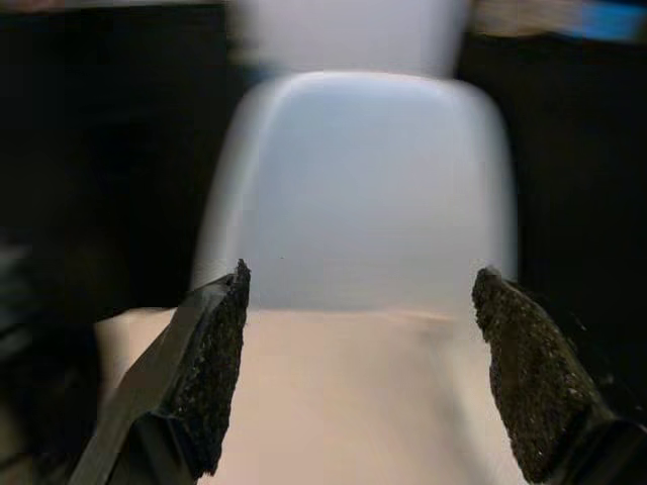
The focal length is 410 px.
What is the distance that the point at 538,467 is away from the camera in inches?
3.09

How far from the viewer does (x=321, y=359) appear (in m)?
0.392

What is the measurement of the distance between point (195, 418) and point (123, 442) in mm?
13

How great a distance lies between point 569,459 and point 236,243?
0.424 metres

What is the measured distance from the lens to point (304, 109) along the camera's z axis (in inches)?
17.49

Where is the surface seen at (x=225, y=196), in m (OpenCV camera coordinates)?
(-0.104, -0.043, 0.449)

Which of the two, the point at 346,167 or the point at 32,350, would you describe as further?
the point at 32,350

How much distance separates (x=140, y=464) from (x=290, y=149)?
40.8 centimetres

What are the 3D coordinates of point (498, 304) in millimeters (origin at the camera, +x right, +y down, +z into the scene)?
(42, 16, 95)

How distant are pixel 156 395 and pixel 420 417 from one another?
340 mm

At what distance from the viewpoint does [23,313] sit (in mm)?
822

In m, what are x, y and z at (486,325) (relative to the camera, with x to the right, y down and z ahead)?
(0.042, 0.023, 0.103)

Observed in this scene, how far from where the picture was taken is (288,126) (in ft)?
1.456

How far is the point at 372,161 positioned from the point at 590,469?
16.49 inches

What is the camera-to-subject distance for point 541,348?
76mm

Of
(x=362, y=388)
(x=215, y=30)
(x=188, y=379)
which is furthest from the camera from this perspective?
(x=215, y=30)

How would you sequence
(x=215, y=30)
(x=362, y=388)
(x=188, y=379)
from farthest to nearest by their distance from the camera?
(x=215, y=30) > (x=362, y=388) > (x=188, y=379)

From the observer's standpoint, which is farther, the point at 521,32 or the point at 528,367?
the point at 521,32

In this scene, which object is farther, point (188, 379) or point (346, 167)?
point (346, 167)

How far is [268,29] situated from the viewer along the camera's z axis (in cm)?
72.6

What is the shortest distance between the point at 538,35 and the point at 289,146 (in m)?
0.276

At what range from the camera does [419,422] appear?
0.351m

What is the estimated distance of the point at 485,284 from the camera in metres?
0.105
